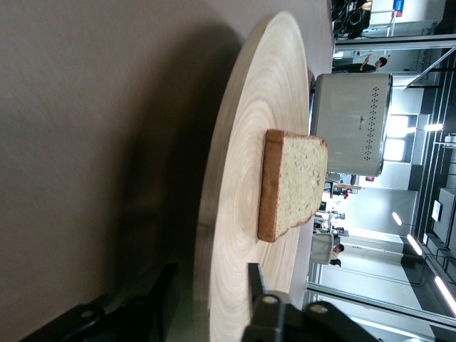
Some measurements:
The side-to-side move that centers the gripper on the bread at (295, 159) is 3 in right.
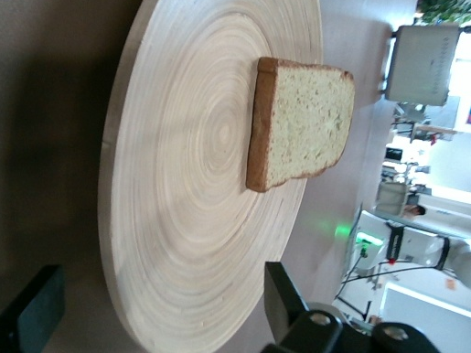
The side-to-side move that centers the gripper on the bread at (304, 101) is 5 in right.
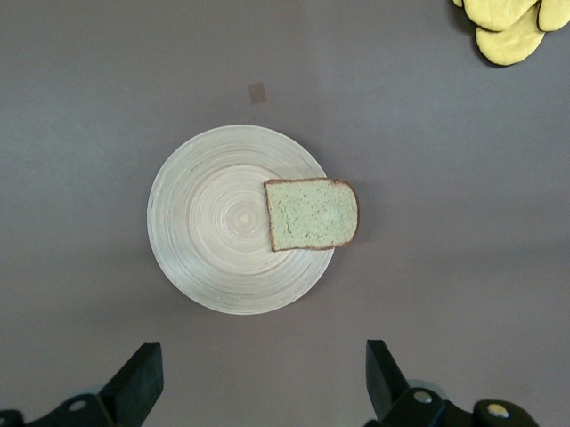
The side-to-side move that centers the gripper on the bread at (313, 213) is 2 in right.
